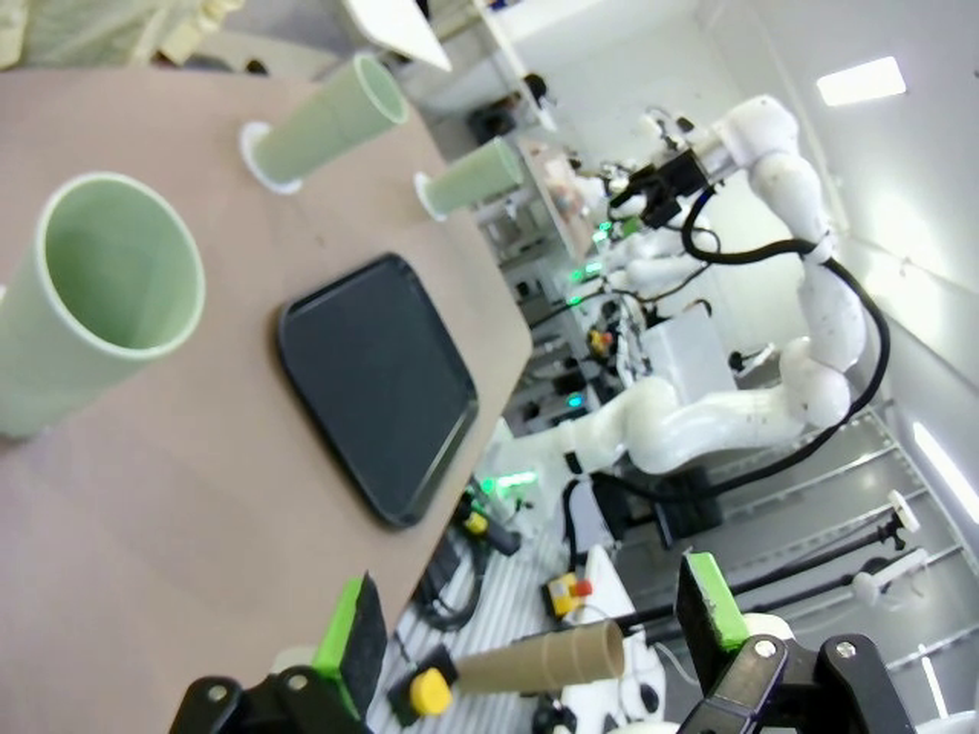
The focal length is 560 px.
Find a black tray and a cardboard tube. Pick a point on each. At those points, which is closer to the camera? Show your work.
Black tray: at (375, 367), depth ≈ 62.9 cm
Cardboard tube: at (575, 656), depth ≈ 70.7 cm
Compare the depths: 62.9 < 70.7
Closer: black tray
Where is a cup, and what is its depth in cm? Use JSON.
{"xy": [103, 297], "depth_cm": 24.4}
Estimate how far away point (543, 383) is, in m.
2.830
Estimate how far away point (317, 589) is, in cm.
43.1
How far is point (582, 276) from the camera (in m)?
2.697
